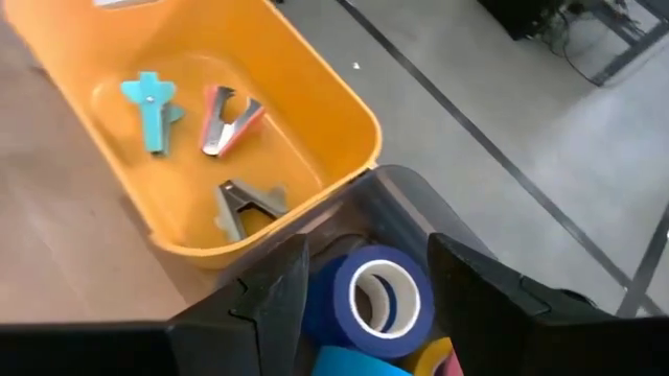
[request] How far must I translate sideways so my jaws align with the blue tape roll seen at 382,298 (m)?
[reply] With respect to the gripper tips, the lateral displacement of the blue tape roll seen at 382,298 is 0.015 m to the right.
[request] how much further does the gripper need to advance to be level with the blue tape roll seen at 382,298
Measure in m.
[reply] The remaining forward travel before the fingers are even with the blue tape roll seen at 382,298 is 0.084 m.
[request] Which direction, up or down in its own view, must the hand go to point right at the blue tape roll seen at 382,298?
[reply] In the camera picture, the vertical way to aim at the blue tape roll seen at 382,298 is down.
